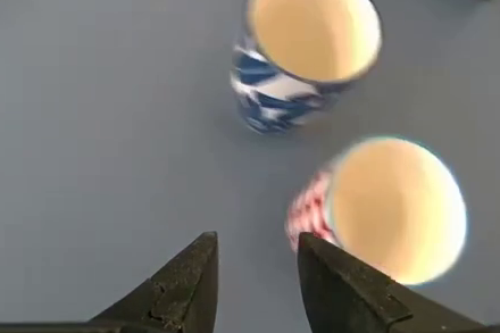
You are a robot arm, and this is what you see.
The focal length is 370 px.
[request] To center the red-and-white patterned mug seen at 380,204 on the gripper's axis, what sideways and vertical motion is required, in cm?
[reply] 9.8cm right, 4.7cm down
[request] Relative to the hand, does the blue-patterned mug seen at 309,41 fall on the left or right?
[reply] Right
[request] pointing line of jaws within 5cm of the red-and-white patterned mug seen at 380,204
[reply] No
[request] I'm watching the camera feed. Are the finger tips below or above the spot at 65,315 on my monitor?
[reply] Above
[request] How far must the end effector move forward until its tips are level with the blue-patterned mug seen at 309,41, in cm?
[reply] Approx. 17.4cm
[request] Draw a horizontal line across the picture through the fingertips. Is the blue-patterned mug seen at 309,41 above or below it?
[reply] Above
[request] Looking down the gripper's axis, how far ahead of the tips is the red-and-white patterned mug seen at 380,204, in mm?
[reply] Approx. 142mm
